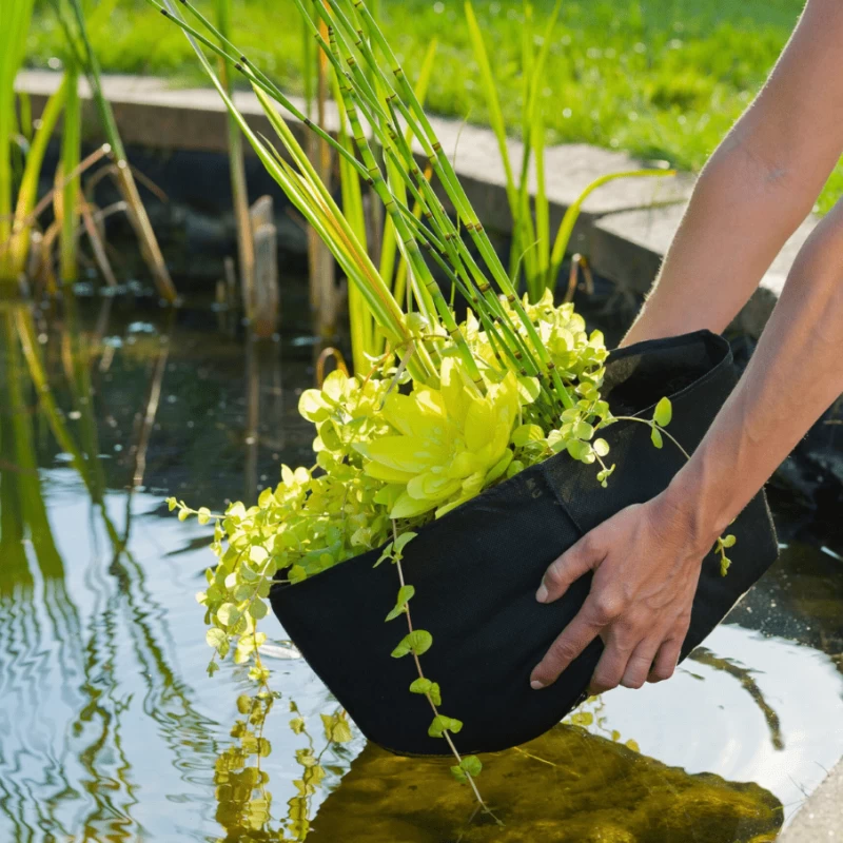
1. From the image, estimate how long the trailing vine near (424,682) really is. Use a full sentence.
At its longest, the trailing vine near (424,682) measures roughly 0.22 meters.
2. How much distance separates the camera from the trailing vine near (424,682)? Use a full sentence.
The trailing vine near (424,682) lies at roughly 1.23 meters from the camera.
